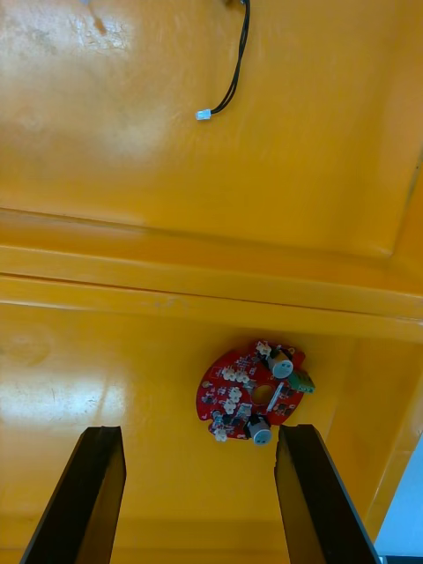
When the red circuit board at (254, 403) and the surface at (407, 16) are compared by camera distance, the farther is the red circuit board at (254, 403).
The camera is separated from the surface at (295, 234) by 24.5 cm.
Of the pair the surface at (189, 275) and the surface at (249, 478), the one farther out is the surface at (249, 478).
The surface at (164, 420) is at a depth of 28.2 cm.
